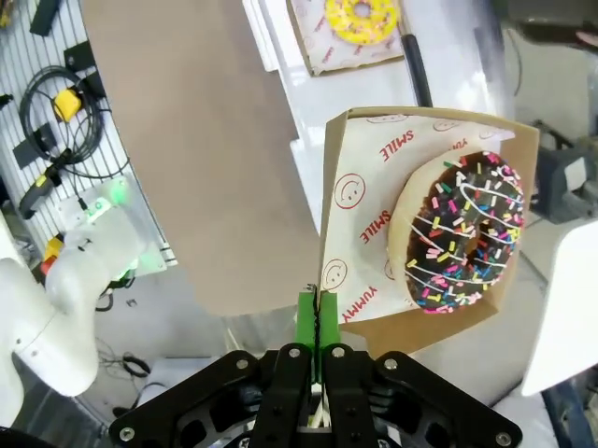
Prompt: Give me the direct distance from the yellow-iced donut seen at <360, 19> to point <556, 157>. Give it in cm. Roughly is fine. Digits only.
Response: 111

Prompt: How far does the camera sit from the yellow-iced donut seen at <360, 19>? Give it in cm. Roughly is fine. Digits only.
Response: 36

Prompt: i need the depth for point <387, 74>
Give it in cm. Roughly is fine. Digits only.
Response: 42

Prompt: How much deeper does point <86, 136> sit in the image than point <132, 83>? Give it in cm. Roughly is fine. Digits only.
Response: 17

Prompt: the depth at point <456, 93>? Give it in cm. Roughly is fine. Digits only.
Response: 43

